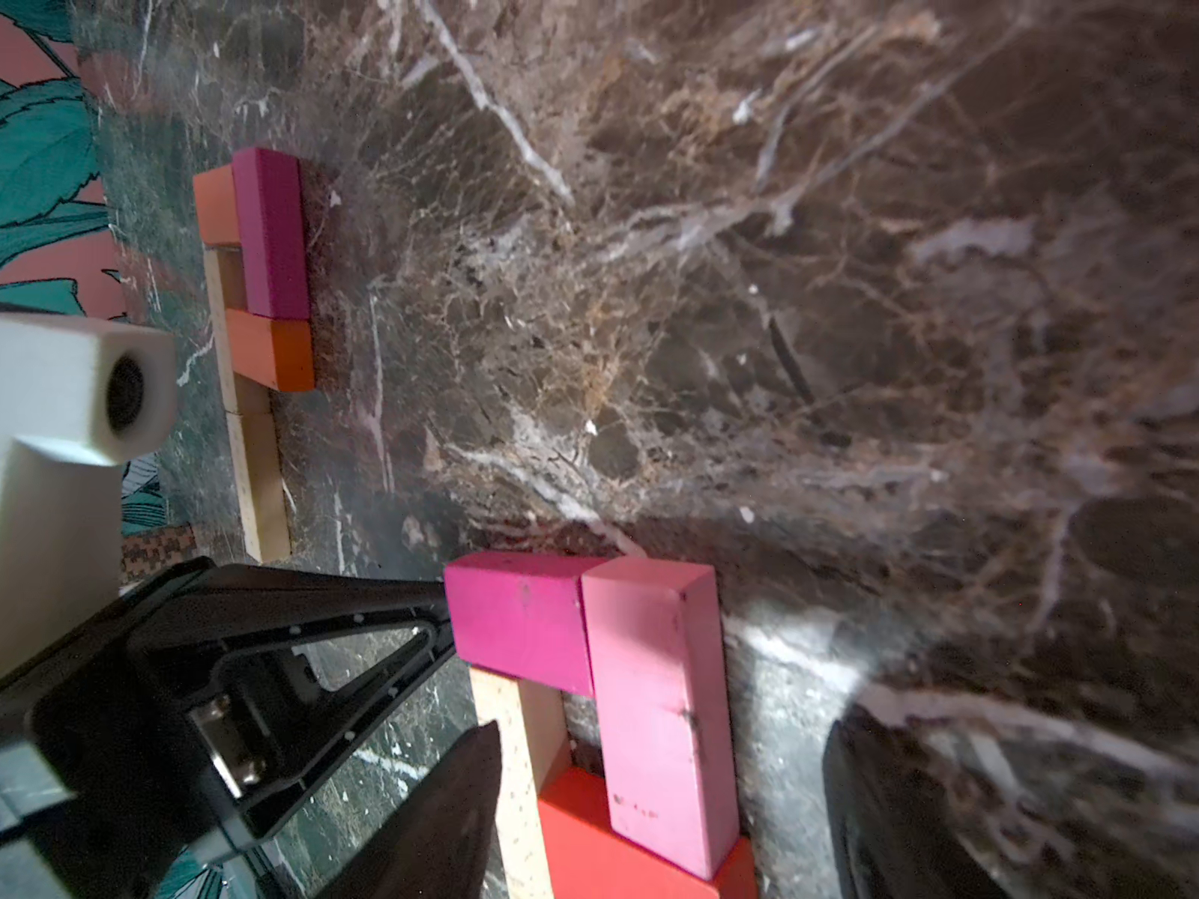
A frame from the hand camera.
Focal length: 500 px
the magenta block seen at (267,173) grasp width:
27 mm
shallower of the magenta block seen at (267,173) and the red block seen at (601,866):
the red block
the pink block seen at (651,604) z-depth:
105 mm
